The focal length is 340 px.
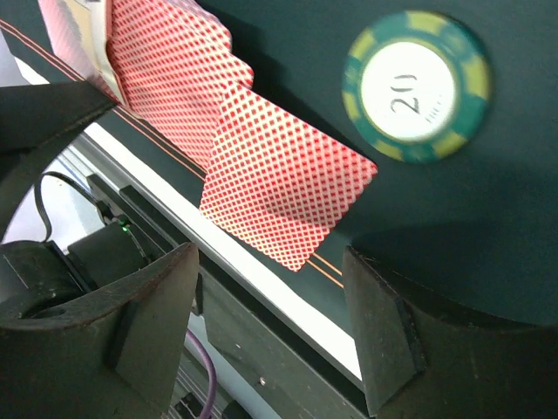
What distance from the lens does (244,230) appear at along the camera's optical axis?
0.573ft

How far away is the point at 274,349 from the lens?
0.882ft

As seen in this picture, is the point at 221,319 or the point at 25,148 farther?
the point at 221,319

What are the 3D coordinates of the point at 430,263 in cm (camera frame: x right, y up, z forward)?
(5.5, -2.0, 12.3)

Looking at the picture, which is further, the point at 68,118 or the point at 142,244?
the point at 142,244

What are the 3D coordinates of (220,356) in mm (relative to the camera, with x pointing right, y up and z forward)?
(-64, -168, 386)

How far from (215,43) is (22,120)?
0.119m

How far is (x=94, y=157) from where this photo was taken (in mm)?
370

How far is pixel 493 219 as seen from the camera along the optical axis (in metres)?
0.100

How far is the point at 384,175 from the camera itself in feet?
0.391

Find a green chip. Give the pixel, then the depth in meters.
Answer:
(418, 85), 0.091 meters

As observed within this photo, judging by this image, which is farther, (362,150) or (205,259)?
(205,259)

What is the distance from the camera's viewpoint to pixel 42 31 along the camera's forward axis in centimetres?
29.4

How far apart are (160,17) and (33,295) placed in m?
0.238

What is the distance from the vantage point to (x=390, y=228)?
0.128m

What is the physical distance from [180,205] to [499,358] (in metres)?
0.236

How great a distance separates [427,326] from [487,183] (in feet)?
0.164

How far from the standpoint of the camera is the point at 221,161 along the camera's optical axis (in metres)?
0.154
